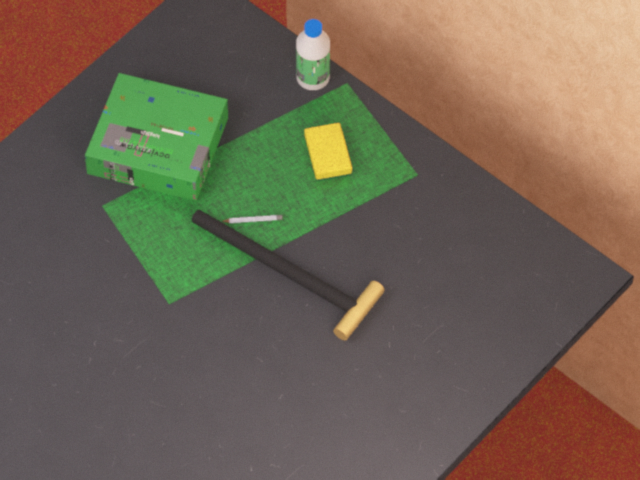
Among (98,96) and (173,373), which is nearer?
(173,373)

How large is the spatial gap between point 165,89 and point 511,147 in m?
0.721

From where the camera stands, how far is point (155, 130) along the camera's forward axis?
14.068 ft

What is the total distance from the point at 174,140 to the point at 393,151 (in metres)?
0.374

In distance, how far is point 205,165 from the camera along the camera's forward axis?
14.044 ft

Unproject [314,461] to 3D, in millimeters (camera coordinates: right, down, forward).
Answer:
(-9, 350, 4021)

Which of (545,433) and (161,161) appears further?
(545,433)

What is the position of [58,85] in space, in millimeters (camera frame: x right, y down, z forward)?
(-568, -336, 5536)

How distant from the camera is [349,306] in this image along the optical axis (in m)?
4.145

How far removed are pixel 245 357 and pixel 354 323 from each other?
0.607 ft

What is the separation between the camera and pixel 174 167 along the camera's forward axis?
4.248 meters

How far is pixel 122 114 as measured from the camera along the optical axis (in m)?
4.305

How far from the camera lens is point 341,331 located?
162.08 inches

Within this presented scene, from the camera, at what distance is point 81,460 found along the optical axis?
4.020 meters

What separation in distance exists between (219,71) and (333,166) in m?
0.294

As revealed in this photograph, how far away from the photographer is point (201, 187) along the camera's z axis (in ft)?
14.084

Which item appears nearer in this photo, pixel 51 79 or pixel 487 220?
pixel 487 220
